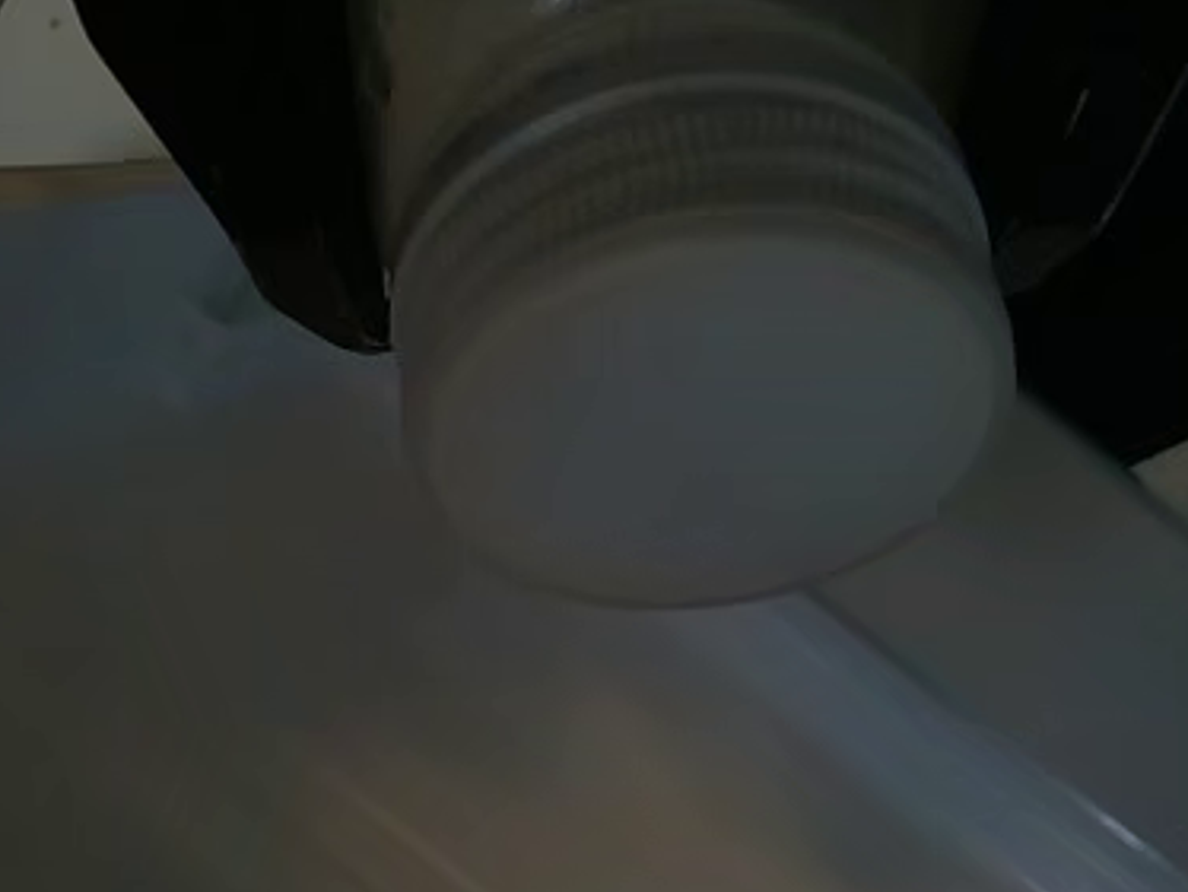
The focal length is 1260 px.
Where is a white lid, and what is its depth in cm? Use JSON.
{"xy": [703, 341], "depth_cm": 6.2}
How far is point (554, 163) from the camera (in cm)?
6.3
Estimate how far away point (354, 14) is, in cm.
7.3
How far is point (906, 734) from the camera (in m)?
0.355
